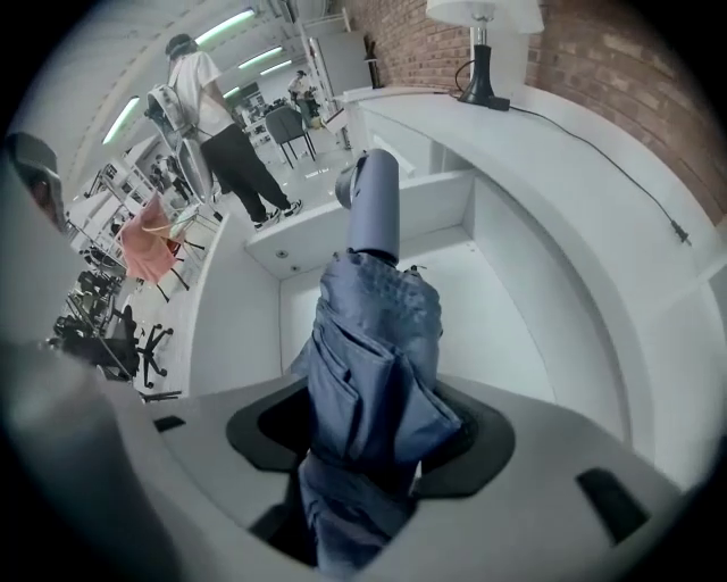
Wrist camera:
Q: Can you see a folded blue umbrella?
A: Yes
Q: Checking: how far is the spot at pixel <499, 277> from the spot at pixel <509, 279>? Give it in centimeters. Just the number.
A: 1.7
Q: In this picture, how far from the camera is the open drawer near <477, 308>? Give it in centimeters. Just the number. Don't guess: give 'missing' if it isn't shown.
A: 17.1
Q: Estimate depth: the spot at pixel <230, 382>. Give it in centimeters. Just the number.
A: 11.3
